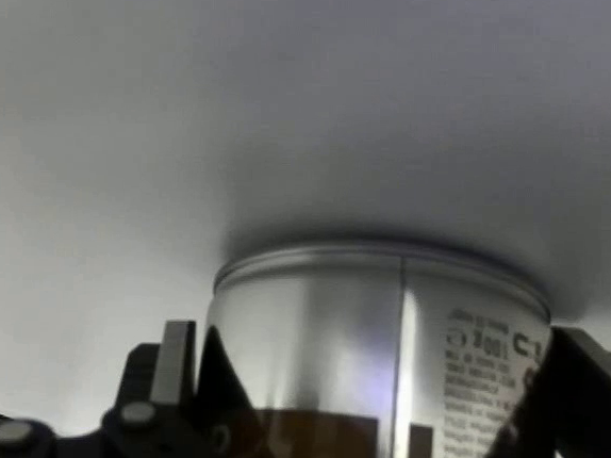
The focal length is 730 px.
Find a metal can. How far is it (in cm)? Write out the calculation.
Pixel: (382, 337)
Edges: (236, 373), (525, 387)
Apparent span = √((525 - 236)² + (387 - 373)²) = 289 px
Physical span ≈ 5.5 cm
Depth = focal length × physical span / apparent span = 730 × 5.5 / 289 = 13.9 cm
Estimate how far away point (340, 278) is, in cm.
13.9
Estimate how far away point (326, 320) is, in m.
0.14
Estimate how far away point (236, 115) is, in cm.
10.9
